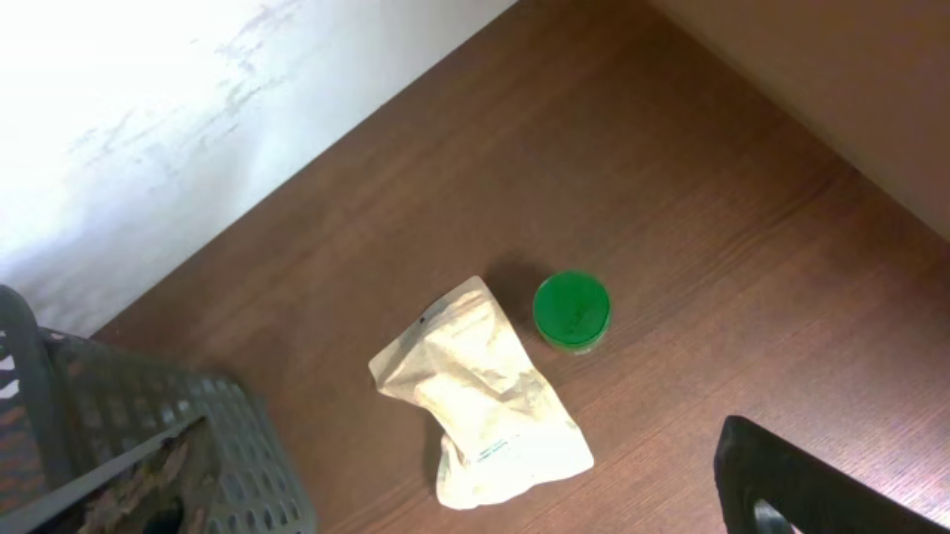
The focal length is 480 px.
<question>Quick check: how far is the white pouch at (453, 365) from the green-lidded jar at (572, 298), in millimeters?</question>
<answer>about 136 mm</answer>
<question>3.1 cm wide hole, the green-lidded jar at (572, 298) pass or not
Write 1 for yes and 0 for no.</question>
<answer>0</answer>
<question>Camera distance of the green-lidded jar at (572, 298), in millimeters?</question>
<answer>about 416 mm</answer>
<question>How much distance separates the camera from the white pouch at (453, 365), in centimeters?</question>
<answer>about 47.1 cm</answer>
